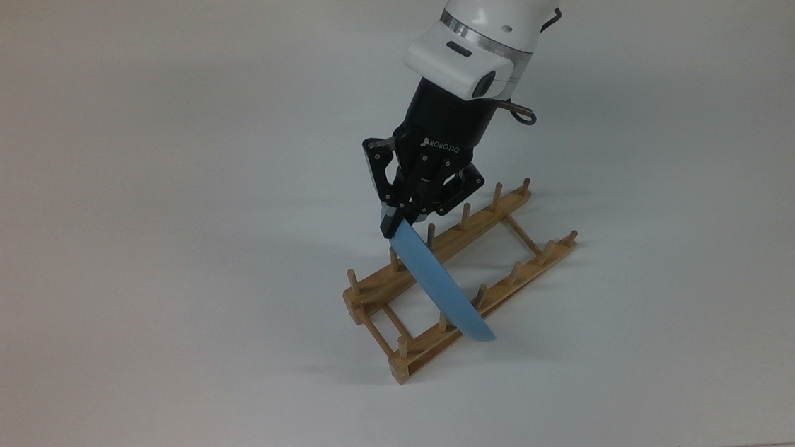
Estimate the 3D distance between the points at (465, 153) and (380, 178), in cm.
8.6
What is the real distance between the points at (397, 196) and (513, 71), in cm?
16.6
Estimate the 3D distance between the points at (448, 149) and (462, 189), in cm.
5.1
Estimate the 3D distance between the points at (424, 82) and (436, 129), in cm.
4.4
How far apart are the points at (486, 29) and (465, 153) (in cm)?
12.8
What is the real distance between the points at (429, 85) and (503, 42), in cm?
7.8
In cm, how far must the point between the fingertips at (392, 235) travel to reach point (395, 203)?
4.7
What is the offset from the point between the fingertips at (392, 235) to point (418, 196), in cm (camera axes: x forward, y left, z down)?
-1.2, -2.7, -3.9
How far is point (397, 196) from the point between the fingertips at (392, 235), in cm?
5.3
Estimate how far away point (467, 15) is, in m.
0.52
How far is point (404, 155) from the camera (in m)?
0.58
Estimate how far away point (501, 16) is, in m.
0.51
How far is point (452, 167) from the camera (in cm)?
60.0
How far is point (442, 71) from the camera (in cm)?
49.0
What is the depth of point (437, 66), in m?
0.49
